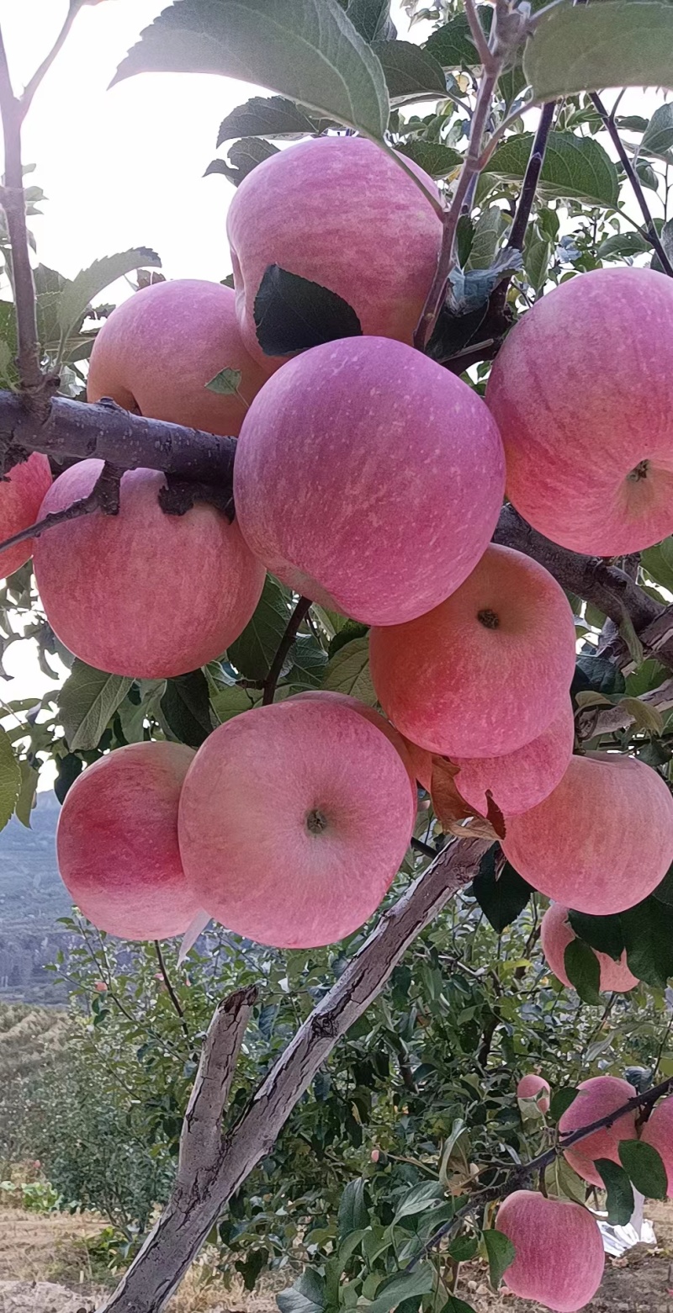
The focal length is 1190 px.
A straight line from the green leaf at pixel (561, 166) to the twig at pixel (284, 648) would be 25.7 cm long.
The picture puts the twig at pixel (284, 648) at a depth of 41.9 cm.
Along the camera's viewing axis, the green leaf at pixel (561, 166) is 51.3 cm out.
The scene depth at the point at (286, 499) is 33.7 cm.
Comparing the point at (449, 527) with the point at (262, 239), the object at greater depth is the point at (262, 239).
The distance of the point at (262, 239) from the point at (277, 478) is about 10.8 cm.
